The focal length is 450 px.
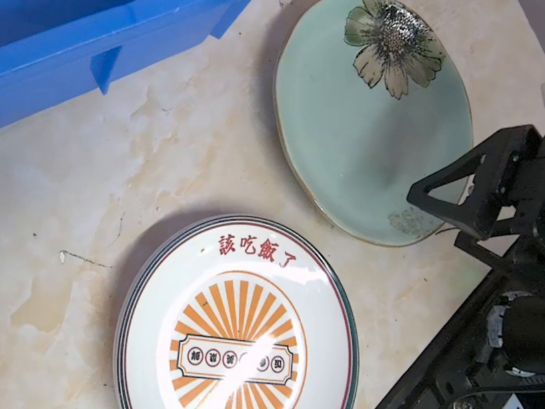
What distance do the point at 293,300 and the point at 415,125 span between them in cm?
20.1

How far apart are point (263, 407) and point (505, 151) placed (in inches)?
8.66

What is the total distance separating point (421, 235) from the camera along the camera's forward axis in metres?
0.406

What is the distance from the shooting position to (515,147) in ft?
1.037

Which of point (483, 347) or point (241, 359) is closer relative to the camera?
point (241, 359)

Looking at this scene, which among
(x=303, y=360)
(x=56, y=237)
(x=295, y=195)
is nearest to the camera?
(x=56, y=237)

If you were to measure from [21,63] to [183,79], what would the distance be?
145 mm

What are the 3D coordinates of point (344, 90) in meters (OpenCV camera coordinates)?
(0.055, -0.087, 0.409)

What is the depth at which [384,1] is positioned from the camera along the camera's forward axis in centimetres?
43.5

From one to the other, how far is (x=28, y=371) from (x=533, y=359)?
0.391m

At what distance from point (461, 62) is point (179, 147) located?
0.312 metres

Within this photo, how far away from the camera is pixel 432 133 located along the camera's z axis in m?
0.459

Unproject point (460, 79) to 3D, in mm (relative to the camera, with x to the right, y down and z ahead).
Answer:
(163, -103, 464)

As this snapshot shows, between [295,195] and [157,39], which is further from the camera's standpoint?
[295,195]

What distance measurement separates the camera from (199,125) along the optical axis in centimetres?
33.7

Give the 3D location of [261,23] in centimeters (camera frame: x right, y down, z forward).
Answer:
(-1.4, -13.5, 38.5)

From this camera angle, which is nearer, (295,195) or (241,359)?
(241,359)

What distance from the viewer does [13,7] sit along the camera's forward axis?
277 millimetres

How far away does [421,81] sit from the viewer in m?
0.456

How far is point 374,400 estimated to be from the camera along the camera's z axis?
37.1 cm

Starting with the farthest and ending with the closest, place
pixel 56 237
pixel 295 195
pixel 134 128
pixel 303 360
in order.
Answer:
pixel 295 195
pixel 303 360
pixel 134 128
pixel 56 237

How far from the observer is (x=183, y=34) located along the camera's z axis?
0.978 ft

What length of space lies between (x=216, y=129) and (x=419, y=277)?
216 mm
